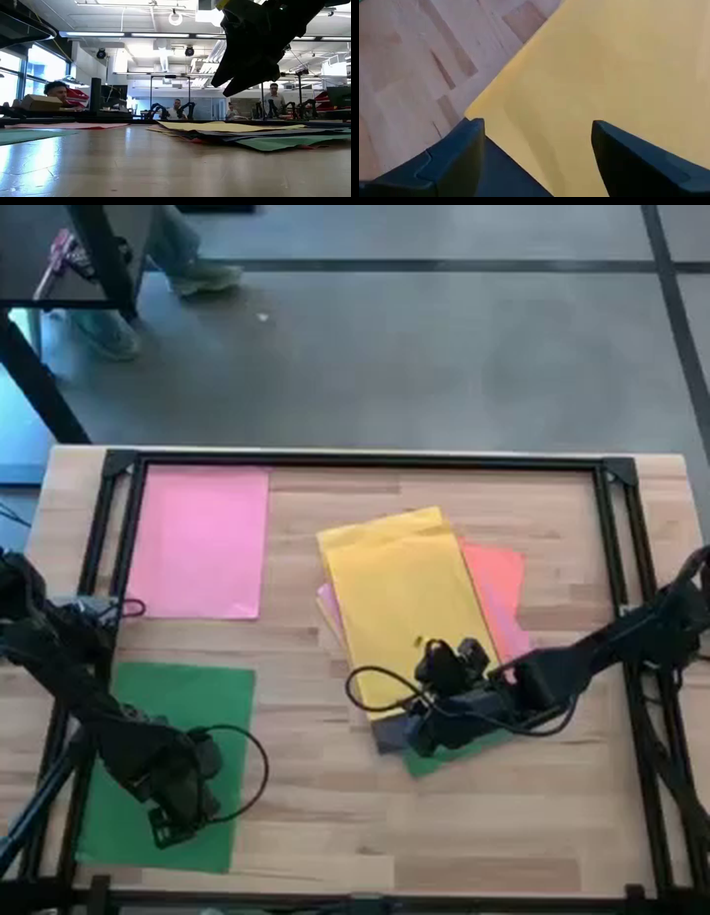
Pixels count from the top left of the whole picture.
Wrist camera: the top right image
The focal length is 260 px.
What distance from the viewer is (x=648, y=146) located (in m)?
0.082

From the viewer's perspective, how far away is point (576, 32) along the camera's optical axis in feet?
0.688

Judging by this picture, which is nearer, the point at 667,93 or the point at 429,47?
the point at 667,93

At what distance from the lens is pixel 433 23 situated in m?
0.237

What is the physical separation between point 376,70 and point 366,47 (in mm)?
33

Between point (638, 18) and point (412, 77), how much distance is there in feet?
0.647

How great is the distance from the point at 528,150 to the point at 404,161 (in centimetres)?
9.8

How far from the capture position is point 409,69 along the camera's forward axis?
22.2 cm

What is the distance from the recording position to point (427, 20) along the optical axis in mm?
240

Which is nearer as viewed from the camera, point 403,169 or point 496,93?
point 403,169

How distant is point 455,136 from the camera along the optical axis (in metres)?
0.084

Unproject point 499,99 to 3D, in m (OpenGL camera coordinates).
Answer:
(-0.027, -0.001, -0.197)

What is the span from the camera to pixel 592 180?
0.169m

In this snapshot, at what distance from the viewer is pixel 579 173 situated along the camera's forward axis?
171mm

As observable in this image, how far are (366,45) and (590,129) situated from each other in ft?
0.742

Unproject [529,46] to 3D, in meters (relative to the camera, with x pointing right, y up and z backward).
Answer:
(-0.005, 0.043, -0.212)

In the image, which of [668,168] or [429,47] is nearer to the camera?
[668,168]
